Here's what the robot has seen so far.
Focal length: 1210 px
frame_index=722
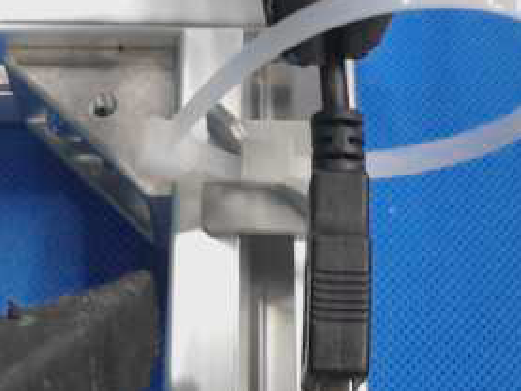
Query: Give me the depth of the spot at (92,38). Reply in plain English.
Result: The spot at (92,38) has a depth from the camera of 20.6 cm.
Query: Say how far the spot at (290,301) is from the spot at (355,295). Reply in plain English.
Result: The vector from the spot at (290,301) to the spot at (355,295) has a length of 3.7 cm.
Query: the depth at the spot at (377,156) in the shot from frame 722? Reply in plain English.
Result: Looking through the camera, the spot at (377,156) in the shot from frame 722 is about 18.3 cm away.
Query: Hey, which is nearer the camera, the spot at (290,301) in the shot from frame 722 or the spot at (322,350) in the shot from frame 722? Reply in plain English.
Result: The nearer to the camera, of the spot at (290,301) in the shot from frame 722 and the spot at (322,350) in the shot from frame 722, is the spot at (322,350) in the shot from frame 722.
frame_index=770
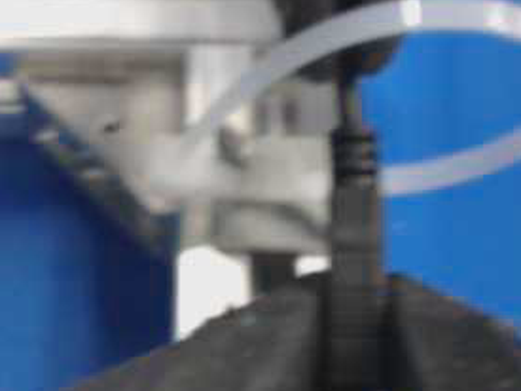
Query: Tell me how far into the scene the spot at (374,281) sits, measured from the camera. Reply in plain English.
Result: The spot at (374,281) sits 14.8 cm from the camera.
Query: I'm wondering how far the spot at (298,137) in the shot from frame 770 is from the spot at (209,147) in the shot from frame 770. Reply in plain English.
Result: The distance of the spot at (209,147) in the shot from frame 770 from the spot at (298,137) in the shot from frame 770 is about 1.6 cm.
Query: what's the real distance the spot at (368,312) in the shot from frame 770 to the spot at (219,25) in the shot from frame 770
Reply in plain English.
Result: The actual distance between the spot at (368,312) in the shot from frame 770 and the spot at (219,25) in the shot from frame 770 is close to 7.7 cm.
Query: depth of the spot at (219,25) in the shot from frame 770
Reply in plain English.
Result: The spot at (219,25) in the shot from frame 770 lies at roughly 20.7 cm from the camera.
